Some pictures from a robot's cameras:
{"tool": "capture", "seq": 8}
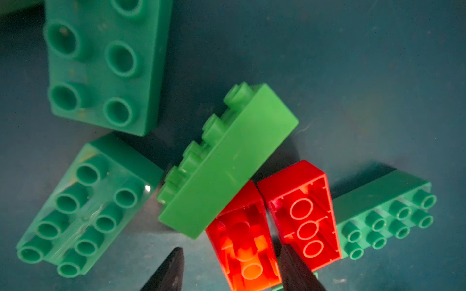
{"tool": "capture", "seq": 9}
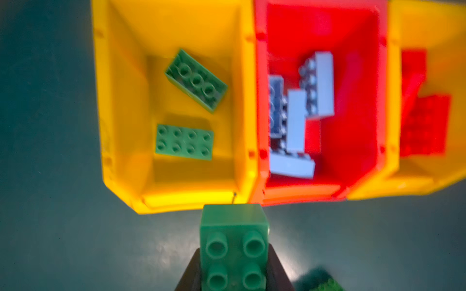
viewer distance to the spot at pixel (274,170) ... 18 cm
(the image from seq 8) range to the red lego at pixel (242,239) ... 9 cm
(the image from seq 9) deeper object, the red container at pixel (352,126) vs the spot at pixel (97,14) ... The red container at pixel (352,126)
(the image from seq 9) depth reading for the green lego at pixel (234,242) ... 7 cm
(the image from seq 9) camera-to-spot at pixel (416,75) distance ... 21 cm
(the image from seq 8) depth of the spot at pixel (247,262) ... 9 cm
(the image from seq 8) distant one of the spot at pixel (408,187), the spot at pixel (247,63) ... The spot at pixel (408,187)
